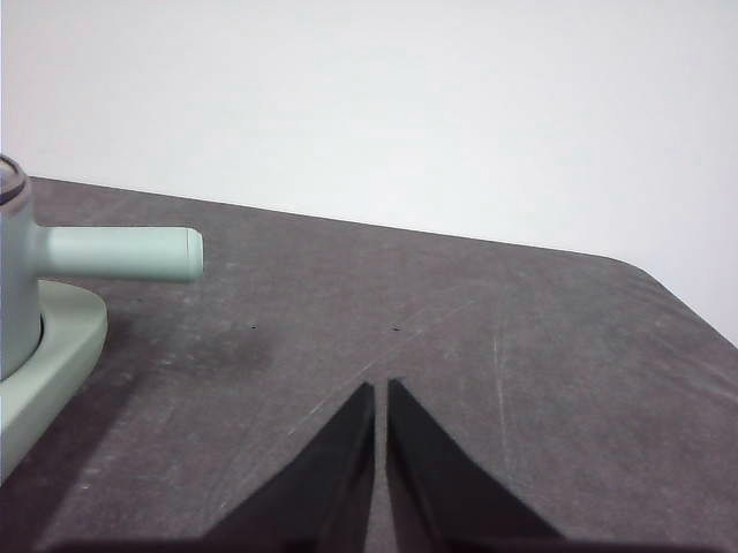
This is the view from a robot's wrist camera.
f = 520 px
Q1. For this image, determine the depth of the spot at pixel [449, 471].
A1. approximately 8.1 centimetres

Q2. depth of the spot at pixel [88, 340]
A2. approximately 30.3 centimetres

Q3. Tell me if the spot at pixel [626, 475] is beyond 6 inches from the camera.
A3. yes

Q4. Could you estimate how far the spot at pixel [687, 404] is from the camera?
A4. approximately 44.3 centimetres

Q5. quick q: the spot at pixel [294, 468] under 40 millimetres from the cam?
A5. no

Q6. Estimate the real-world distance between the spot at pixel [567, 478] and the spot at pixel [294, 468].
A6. approximately 30.7 centimetres

